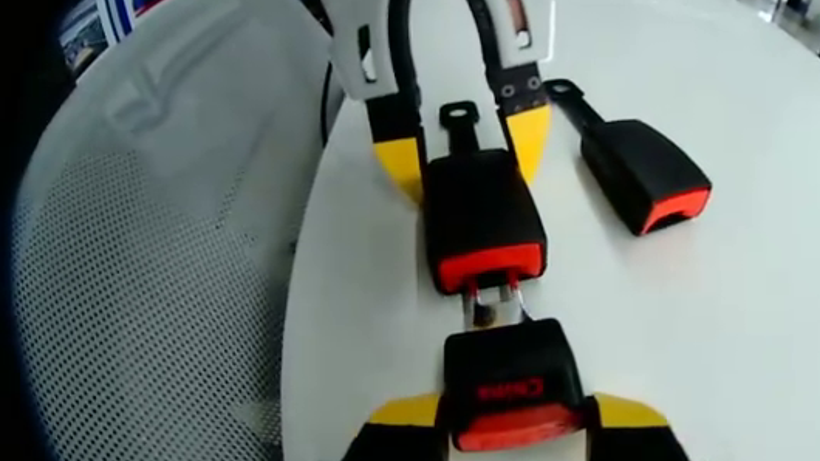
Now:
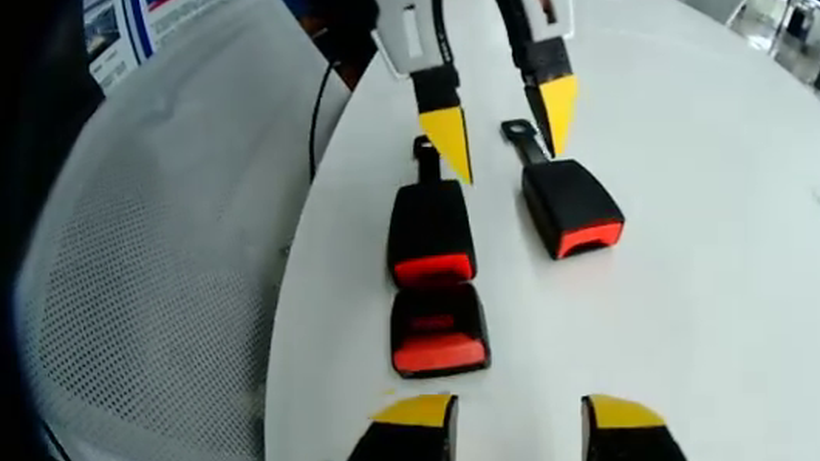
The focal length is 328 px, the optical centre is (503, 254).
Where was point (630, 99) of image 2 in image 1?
[670, 63]
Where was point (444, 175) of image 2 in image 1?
[484, 145]
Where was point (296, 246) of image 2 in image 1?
[305, 240]
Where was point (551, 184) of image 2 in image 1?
[625, 148]
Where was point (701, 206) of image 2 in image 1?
[766, 173]
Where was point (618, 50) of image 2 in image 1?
[642, 17]
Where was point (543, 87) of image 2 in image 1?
moved
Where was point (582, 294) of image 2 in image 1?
[672, 277]
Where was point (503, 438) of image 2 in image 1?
out of view
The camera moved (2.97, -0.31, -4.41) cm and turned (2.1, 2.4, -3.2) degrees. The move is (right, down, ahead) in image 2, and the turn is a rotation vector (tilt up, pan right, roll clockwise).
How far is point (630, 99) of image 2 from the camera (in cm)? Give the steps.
Same point in image 1: (670, 63)
Lens distortion: too large to triangulate
Estimated depth ≈ 34.3 cm
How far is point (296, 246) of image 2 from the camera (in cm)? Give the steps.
Same point in image 1: (305, 240)
Lens distortion: too large to triangulate
Estimated depth ≈ 21.5 cm
